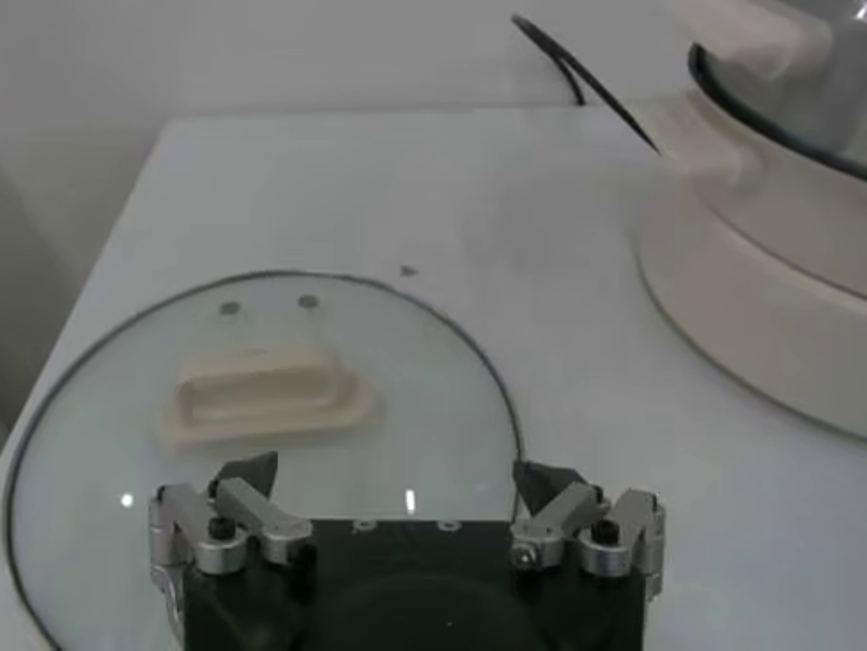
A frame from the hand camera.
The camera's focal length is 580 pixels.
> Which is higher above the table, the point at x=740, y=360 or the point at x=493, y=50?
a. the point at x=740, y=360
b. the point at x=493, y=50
b
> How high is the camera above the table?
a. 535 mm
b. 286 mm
b
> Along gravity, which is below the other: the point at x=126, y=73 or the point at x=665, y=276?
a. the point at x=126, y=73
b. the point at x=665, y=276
b
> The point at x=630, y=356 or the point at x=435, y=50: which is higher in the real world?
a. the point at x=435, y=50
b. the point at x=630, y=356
a
